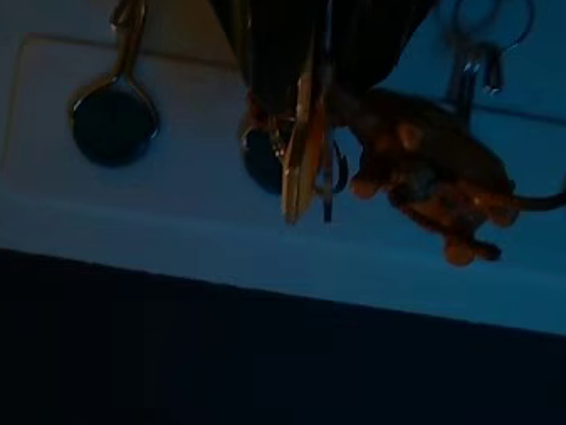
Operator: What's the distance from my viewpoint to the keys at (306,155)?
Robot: 97 mm
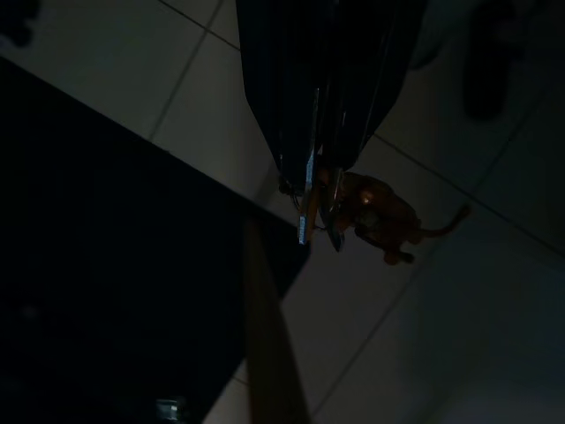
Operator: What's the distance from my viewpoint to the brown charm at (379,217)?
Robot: 110 mm
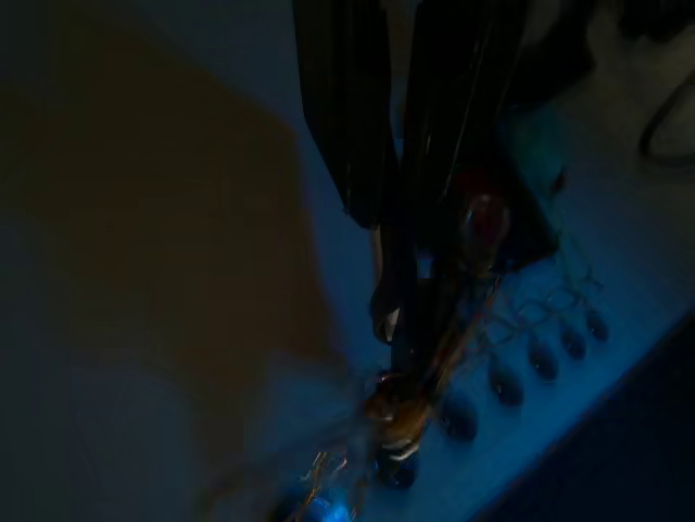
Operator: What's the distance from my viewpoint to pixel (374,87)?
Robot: 70 mm
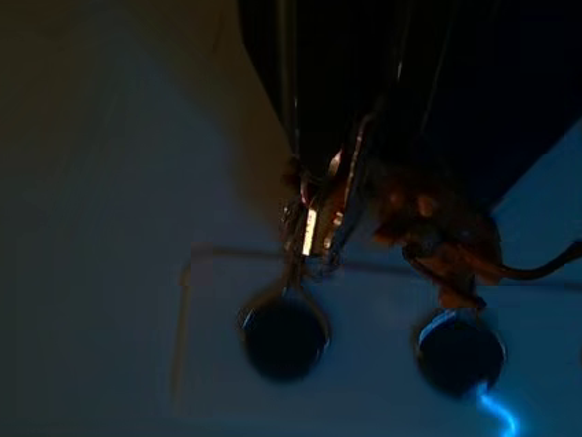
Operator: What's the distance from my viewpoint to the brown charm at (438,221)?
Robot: 96 mm
